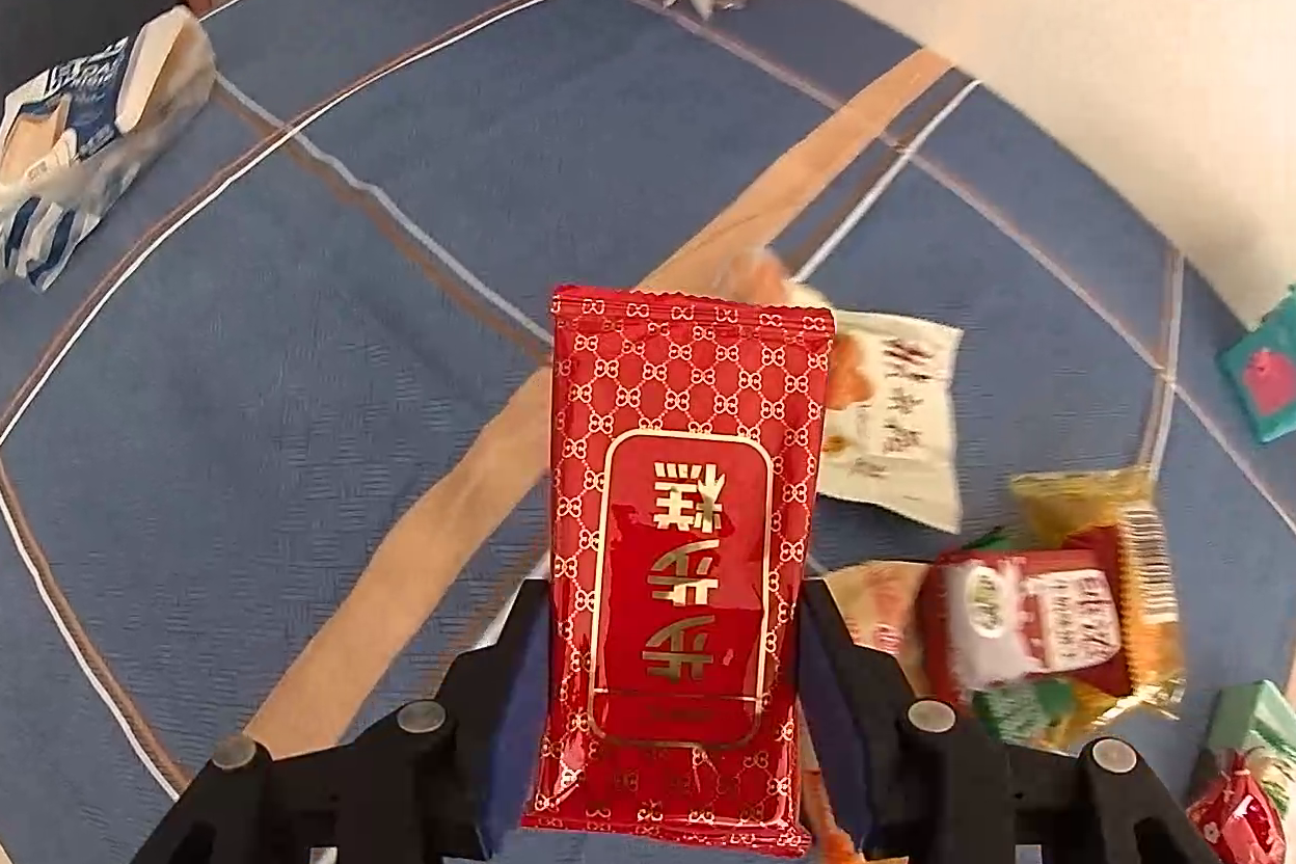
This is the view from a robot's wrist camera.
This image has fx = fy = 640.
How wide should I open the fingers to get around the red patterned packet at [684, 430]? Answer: 4.6 cm wide.
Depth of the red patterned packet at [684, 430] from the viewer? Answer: Approximately 12.1 cm.
